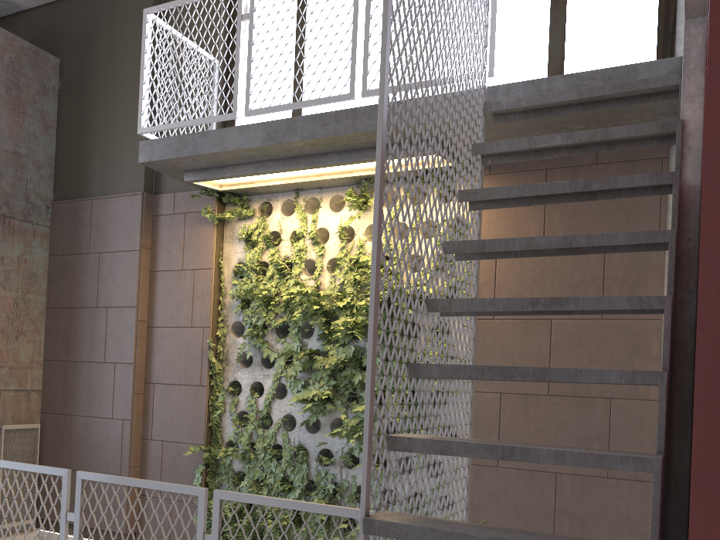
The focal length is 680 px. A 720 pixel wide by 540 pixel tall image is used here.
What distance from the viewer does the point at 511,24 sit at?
519 cm

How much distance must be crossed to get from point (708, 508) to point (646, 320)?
3.15 metres

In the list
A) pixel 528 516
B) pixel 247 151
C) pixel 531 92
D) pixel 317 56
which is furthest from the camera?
pixel 317 56

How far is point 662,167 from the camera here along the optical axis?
437cm

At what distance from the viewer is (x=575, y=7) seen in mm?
5002

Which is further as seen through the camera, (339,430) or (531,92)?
(339,430)

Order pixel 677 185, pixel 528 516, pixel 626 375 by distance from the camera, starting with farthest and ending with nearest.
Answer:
1. pixel 528 516
2. pixel 677 185
3. pixel 626 375

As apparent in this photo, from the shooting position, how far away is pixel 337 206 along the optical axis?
5716 mm

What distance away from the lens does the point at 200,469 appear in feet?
18.2

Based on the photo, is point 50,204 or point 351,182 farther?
point 50,204

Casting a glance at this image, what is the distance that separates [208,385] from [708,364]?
4.87m

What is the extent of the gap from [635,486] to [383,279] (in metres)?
2.51

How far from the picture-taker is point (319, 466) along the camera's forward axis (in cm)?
523

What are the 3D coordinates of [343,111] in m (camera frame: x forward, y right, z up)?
(4.48, -0.11, 0.98)

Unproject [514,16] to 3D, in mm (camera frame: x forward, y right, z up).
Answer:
(5189, 1106, 1786)

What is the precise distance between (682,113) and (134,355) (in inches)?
182

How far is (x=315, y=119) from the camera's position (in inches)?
180

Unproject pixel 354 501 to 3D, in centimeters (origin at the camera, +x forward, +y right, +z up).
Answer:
(505, -4, -178)

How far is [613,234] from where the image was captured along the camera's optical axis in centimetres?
290

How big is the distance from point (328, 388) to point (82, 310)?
254cm

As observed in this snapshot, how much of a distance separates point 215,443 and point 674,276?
4127 millimetres

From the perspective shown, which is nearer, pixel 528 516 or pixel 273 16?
pixel 528 516

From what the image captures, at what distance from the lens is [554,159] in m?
4.66
